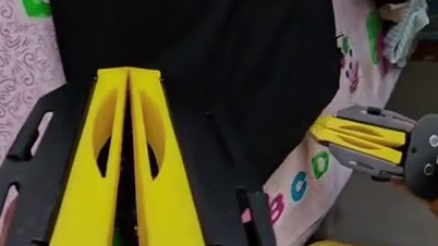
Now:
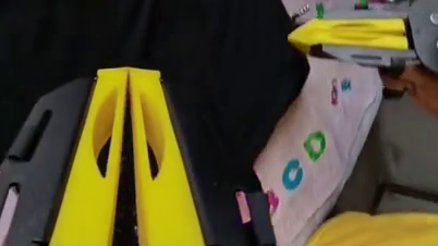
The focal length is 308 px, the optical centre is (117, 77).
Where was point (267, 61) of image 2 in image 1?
[316, 61]
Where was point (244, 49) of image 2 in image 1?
[303, 42]
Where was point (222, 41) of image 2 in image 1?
[289, 26]
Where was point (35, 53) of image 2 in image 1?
out of view
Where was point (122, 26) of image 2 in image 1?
out of view
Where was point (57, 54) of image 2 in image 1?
out of view
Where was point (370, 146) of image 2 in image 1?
hidden
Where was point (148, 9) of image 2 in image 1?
out of view
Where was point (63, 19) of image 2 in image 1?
out of view
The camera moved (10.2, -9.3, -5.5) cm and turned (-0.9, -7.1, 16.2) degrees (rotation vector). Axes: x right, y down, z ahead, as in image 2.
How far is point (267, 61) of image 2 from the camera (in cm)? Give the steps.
Same point in image 1: (316, 61)
Lens distortion: too large to triangulate
Depth ≈ 41.1 cm
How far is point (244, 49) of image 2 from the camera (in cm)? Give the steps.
Same point in image 1: (303, 42)
Lens distortion: too large to triangulate
Depth ≈ 40.1 cm
